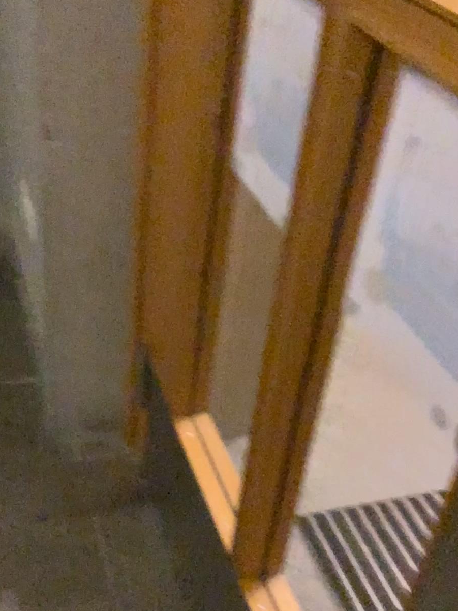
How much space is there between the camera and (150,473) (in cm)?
171

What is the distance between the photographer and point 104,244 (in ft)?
5.39

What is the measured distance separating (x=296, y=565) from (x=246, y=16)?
3.64ft

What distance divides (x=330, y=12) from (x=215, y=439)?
0.95 m

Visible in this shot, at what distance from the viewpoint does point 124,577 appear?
1622mm

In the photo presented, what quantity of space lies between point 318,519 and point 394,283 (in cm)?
108

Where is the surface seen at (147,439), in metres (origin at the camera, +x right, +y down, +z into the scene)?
(-0.17, 0.28, 1.71)

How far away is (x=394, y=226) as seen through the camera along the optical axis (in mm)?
808

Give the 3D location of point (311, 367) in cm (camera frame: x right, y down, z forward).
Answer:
(10, 8, 104)

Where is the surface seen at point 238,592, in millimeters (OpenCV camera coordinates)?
(15, 450, 1288)

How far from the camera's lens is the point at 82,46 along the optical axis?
1383mm

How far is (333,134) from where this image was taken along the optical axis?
0.84 meters

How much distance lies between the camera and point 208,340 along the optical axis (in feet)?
4.86

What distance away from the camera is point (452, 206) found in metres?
0.72

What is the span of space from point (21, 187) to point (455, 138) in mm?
1604

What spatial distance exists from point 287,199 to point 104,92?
1.98ft

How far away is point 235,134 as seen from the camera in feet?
3.91
